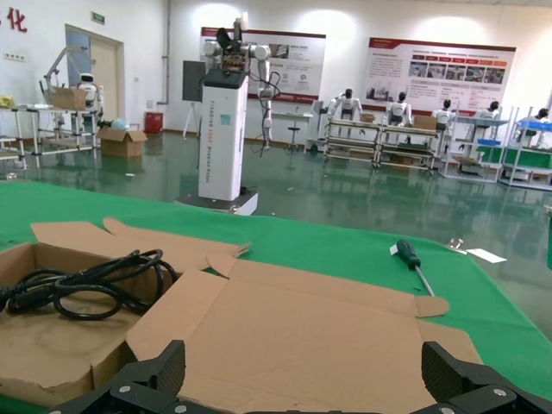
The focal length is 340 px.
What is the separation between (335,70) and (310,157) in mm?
1707

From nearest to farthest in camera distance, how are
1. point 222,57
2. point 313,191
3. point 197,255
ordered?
point 197,255 < point 222,57 < point 313,191

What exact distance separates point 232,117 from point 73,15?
14.542 feet

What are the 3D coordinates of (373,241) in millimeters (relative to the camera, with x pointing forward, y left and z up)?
(763, -215, -72)

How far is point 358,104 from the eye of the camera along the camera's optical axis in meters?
5.900

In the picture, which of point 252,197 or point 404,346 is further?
point 252,197

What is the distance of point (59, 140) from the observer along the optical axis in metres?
4.797

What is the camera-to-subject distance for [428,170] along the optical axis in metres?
5.817

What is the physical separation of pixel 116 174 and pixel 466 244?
3.838m

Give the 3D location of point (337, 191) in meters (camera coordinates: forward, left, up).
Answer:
(4.258, -0.751, 0.216)

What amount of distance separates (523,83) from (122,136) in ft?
21.791

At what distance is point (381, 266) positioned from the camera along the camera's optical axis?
2.134 feet

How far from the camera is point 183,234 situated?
0.699 metres

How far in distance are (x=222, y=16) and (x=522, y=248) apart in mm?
6063

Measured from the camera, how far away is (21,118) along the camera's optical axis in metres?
4.400

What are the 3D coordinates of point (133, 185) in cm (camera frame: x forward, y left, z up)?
(370.6, 159.1, 25.5)

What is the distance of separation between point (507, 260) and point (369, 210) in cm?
135.3

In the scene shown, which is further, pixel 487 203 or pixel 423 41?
pixel 423 41

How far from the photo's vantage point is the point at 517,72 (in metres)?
5.699

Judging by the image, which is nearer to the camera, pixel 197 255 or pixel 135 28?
pixel 197 255

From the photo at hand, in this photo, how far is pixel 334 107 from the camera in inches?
234.72

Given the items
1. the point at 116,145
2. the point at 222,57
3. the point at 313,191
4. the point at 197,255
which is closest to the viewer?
the point at 197,255

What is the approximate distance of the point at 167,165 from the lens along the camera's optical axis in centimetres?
468.5
